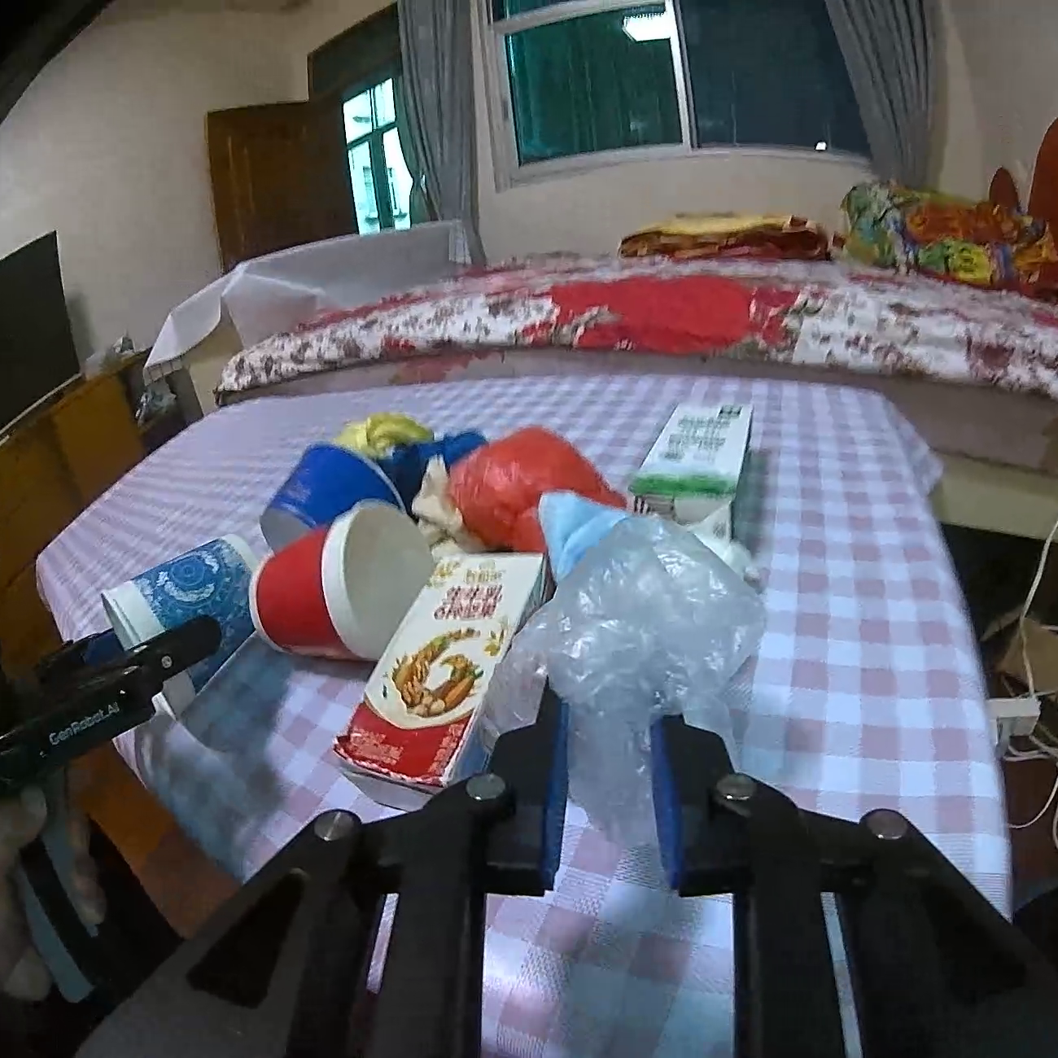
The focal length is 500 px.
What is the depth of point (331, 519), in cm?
23.3
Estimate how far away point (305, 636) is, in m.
0.195
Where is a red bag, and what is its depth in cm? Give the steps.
Position in the image: (497, 487)
Edges: (466, 525), (585, 458)
Apparent size = sqrt((585 - 466)**2 + (525 - 458)**2) = 137 px
Physical size ~ 6.7 cm
Distance = focal length * physical size / apparent size = 500 * 6.7 / 137 = 24.5 cm
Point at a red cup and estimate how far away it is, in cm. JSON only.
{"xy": [334, 592], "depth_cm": 17.7}
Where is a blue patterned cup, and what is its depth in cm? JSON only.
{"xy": [207, 582], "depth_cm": 18.4}
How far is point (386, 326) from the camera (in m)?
0.638
